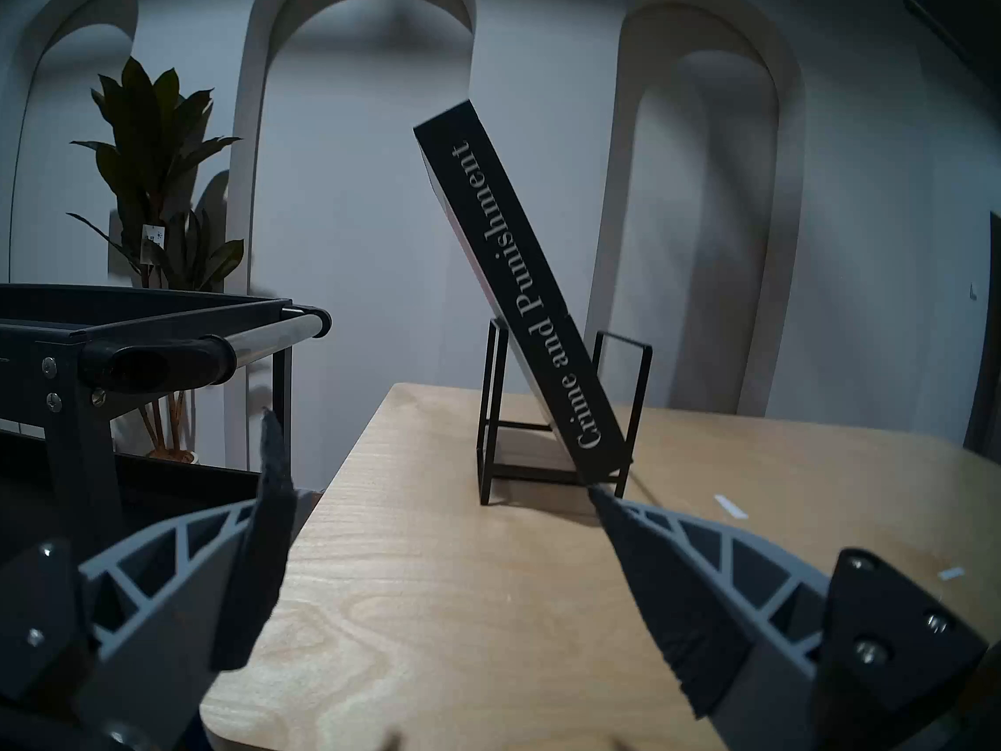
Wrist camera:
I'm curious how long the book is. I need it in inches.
10.5 inches.
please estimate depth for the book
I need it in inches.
10.3 inches.
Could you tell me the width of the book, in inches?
1.7 inches.
